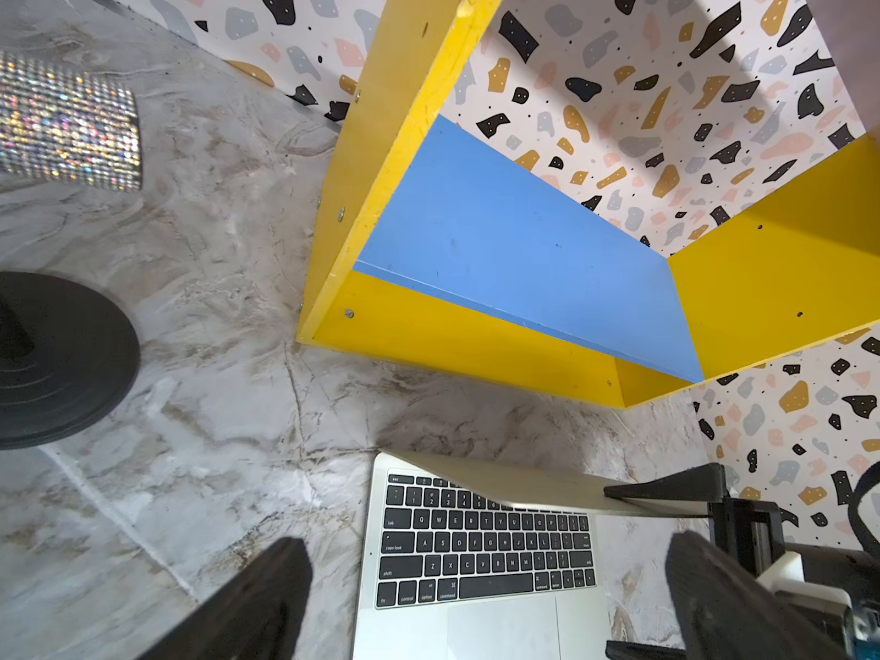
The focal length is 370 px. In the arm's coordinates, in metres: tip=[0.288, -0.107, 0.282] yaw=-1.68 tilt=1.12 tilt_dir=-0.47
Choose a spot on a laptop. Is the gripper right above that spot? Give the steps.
Laptop: at (480, 567)
Going straight down, the gripper lands at: (282, 569)
Error right in the picture ~ 0.179 m
Error up in the picture ~ 0.003 m
Picture right, in the arm's axes = (cos(yaw), sin(yaw)) = (cos(-1.68), sin(-1.68)) = (-0.109, -0.994)
Picture up, in the arm's axes = (-sin(yaw), cos(yaw)) = (0.994, -0.109)
Move = error right * picture right + error up * picture up = 0.179 * (-0.109, -0.994) + 0.003 * (0.994, -0.109) = (-0.017, -0.178) m
Goal = tip + move = (0.288, -0.107) + (-0.017, -0.178) = (0.271, -0.285) m
Length of the move = sqrt((-0.017)**2 + (-0.178)**2) = 0.179 m
Lined up (within 0.02 m)? 0.179 >= 0.02, so no
